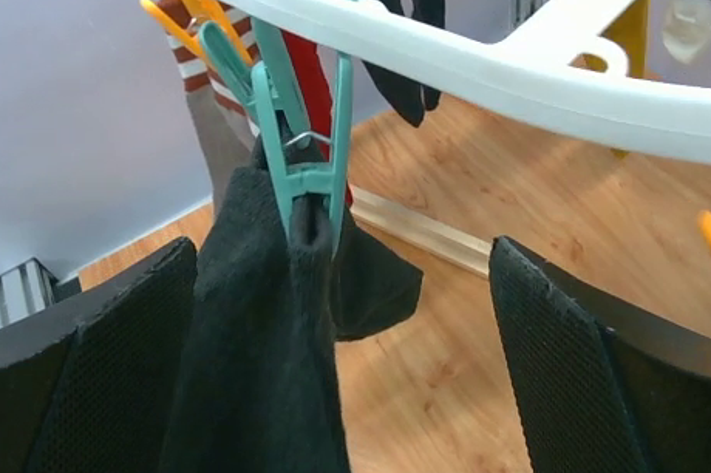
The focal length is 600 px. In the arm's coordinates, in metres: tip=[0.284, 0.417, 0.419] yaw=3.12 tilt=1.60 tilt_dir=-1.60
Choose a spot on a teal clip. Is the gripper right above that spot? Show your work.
Teal clip: pixel (325, 178)
Spot straight below the gripper: below the picture
Error right in the picture ≈ -0.007 m
Error up in the picture ≈ 0.030 m
Picture right, in the arm's axes = (cos(yaw), sin(yaw)) = (cos(3.12), sin(3.12)) = (-1.000, 0.022)
Picture up, in the arm's axes = (-sin(yaw), cos(yaw)) = (-0.022, -1.000)
Move = error right * picture right + error up * picture up = -0.007 * (-1.000, 0.022) + 0.030 * (-0.022, -1.000) = (0.006, -0.030) m
Goal = tip + move = (0.284, 0.417) + (0.006, -0.030) = (0.290, 0.387) m
Length of the move = sqrt(0.006^2 + (-0.030)^2) = 0.031 m
Lined up (within 0.02 m)? 0.031 >= 0.02, so no
